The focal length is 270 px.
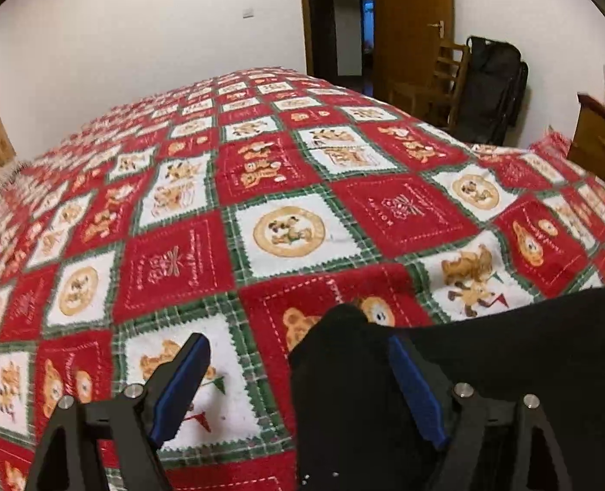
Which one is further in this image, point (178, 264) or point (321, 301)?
point (178, 264)

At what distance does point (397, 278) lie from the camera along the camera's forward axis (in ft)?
0.477

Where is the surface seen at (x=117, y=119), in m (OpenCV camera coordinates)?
(-0.720, -0.516, 0.765)

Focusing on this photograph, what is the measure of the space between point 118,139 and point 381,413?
68.8 centimetres

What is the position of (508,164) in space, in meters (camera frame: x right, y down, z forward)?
(0.257, -0.107, 0.246)

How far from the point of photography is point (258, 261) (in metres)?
0.175

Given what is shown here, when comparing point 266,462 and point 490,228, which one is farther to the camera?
point 490,228

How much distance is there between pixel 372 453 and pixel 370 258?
0.118 m

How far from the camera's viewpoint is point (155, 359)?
12.8 cm

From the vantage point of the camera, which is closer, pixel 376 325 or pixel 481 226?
pixel 376 325

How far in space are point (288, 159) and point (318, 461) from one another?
0.878ft

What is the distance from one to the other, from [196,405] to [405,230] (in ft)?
0.584

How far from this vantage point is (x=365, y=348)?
12.2 centimetres

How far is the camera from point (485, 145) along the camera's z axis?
425mm

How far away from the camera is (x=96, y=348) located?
0.425ft

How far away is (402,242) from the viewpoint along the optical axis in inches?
6.96

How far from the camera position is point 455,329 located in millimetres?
126
